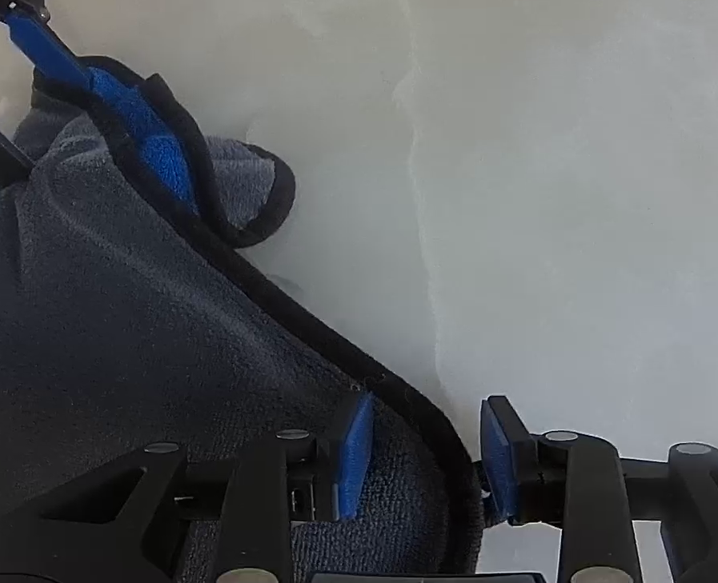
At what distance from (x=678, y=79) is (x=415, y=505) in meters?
0.217

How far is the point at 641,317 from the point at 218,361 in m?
0.139

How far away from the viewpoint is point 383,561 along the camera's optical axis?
0.133 meters

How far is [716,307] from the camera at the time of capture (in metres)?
0.184

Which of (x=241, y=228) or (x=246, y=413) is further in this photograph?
(x=241, y=228)

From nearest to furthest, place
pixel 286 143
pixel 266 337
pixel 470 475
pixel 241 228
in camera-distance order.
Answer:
pixel 470 475
pixel 266 337
pixel 241 228
pixel 286 143

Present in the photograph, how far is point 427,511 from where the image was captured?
0.444ft

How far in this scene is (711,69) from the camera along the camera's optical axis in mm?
229

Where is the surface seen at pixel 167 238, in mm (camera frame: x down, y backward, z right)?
(-17, -193, -64)

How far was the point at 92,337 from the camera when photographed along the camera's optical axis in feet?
0.555

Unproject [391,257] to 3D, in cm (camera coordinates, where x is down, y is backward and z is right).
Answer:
(-1.2, -22.0, 1.2)

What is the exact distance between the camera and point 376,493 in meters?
0.139

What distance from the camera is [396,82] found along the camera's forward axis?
0.853 feet

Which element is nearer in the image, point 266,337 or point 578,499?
point 578,499

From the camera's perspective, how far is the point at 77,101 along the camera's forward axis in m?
0.243

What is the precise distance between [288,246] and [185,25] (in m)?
0.178

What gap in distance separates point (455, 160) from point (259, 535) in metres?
0.191

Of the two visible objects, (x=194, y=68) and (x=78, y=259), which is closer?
(x=78, y=259)

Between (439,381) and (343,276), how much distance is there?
2.11 inches

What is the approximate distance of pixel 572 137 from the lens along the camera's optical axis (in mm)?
228

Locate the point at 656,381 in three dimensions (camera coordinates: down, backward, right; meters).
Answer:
(0.030, -0.178, 0.097)

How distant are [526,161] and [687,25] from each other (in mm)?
125

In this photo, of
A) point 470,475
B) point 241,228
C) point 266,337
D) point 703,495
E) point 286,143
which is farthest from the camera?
point 286,143
